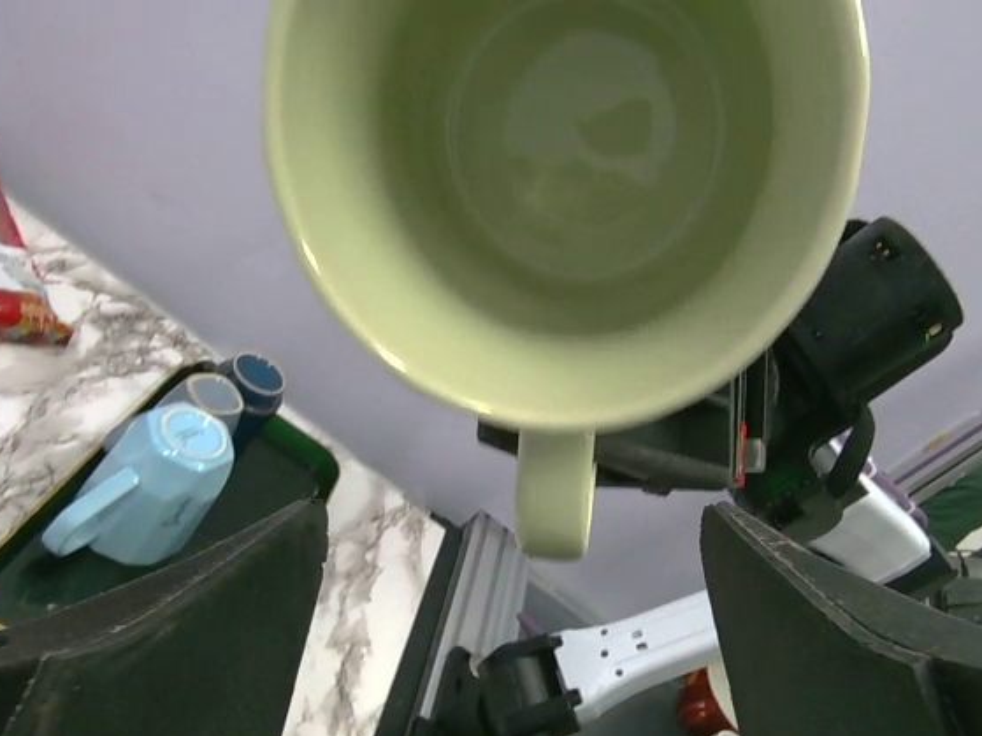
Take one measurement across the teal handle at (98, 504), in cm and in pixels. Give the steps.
Actual span ≈ 7.3 cm
Edges: (52, 552), (132, 471)
Span in the image = sqrt((132 - 52)^2 + (552 - 471)^2) = 114 px
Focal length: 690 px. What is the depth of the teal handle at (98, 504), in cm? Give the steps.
Depth = focal length * actual span / span in the image = 690 * 7.3 / 114 = 44.2 cm
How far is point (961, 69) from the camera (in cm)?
55.8
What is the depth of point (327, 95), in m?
0.121
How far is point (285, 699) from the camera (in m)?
0.127
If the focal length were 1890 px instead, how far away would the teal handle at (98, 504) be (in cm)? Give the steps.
Depth = focal length * actual span / span in the image = 1890 * 7.3 / 114 = 121.0 cm
